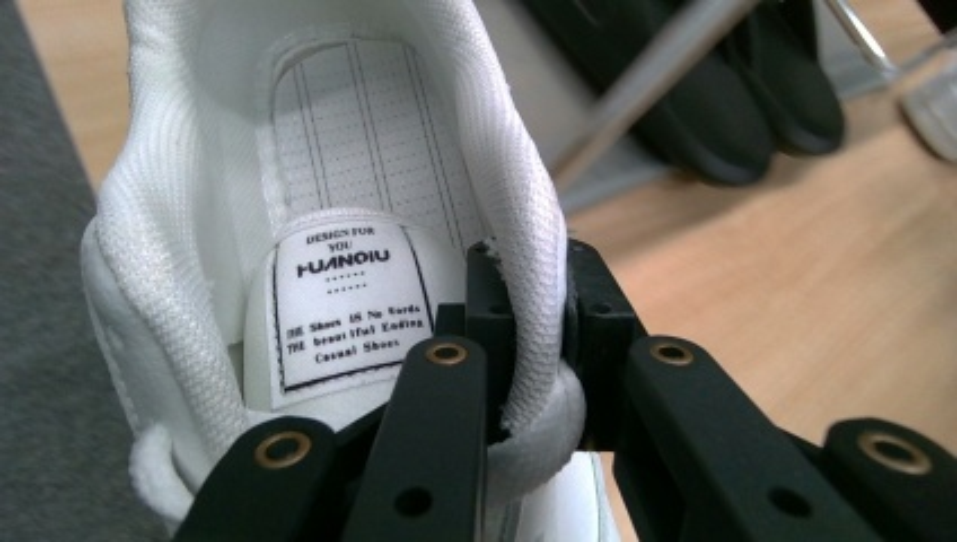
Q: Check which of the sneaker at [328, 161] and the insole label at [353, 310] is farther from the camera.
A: sneaker
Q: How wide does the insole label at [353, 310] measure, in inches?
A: 1.4
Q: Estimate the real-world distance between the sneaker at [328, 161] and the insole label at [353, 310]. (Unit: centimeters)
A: 6.1
